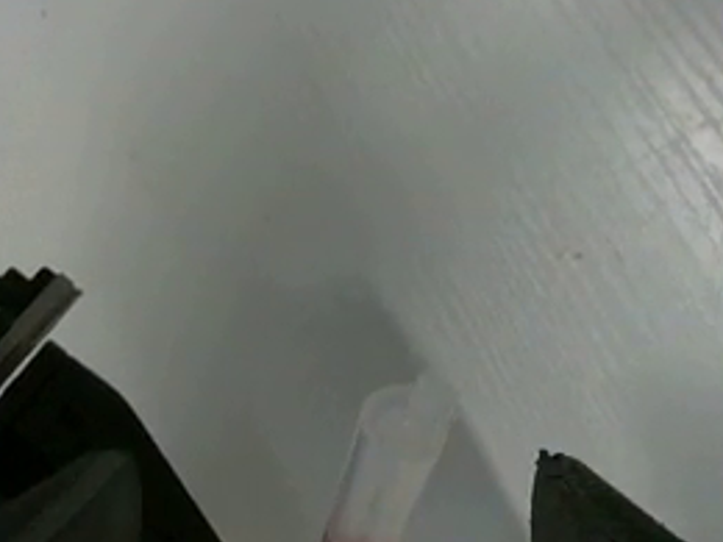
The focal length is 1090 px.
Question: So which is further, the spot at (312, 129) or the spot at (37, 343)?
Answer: spot at (312, 129)

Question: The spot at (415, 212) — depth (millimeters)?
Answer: 299

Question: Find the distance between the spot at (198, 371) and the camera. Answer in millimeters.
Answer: 340

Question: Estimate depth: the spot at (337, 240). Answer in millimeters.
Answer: 312

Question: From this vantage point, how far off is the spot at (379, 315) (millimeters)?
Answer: 305

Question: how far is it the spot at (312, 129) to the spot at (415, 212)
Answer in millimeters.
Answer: 42

